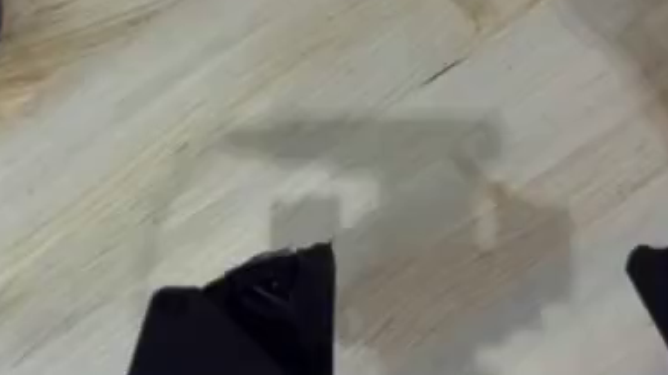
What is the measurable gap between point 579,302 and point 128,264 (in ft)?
0.962

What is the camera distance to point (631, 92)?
427 mm

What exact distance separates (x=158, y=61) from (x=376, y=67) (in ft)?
0.466

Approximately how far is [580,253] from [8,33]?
0.400 metres

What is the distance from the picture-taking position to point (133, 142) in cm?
42.8

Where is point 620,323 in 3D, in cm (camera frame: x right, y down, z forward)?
(18.5, 8.8, 41.9)

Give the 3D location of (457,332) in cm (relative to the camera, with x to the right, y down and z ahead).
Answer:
(8.0, 9.4, 42.0)

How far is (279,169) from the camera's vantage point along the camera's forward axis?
427mm

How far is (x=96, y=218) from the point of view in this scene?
1.397 feet

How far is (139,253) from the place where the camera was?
42.5cm

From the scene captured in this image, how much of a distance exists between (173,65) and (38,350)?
0.206 m

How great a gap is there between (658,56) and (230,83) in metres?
0.278

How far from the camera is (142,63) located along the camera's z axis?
43.1cm

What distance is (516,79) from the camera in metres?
0.428

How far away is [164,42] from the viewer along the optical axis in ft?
1.417

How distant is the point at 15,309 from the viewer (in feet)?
1.390

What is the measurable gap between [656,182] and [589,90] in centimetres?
7.3

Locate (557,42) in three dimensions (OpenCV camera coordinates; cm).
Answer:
(14.5, -9.4, 42.9)
